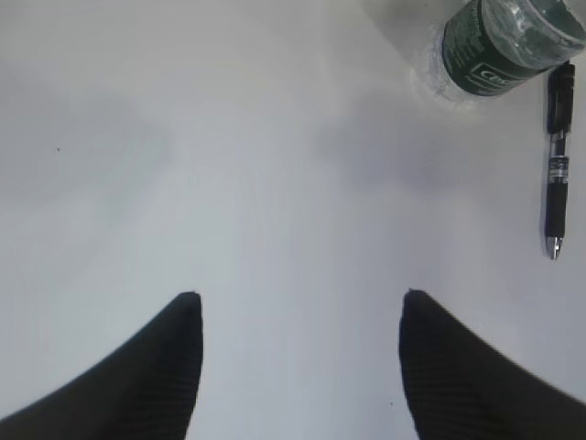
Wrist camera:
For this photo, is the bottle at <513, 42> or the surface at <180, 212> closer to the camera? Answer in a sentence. The closer one is the bottle at <513, 42>.
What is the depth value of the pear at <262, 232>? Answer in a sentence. I'd need a view that shows the pear, and this one doesn't.
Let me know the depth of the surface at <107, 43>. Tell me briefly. Roughly 30.6 centimetres from the viewpoint.
